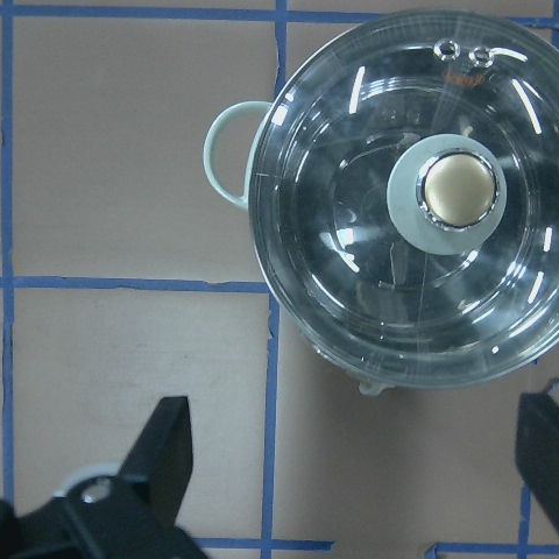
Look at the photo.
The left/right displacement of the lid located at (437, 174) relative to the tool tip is 2.0 inches to the right.
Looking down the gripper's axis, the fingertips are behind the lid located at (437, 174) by 5.7 inches.
